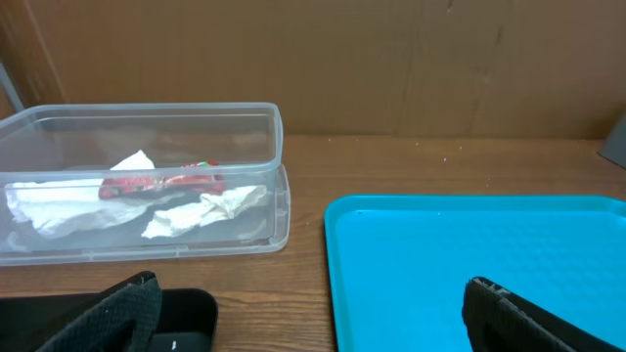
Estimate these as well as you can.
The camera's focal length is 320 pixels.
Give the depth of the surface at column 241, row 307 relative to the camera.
278 millimeters

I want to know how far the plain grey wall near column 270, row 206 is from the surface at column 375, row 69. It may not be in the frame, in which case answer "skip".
skip

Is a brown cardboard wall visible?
yes

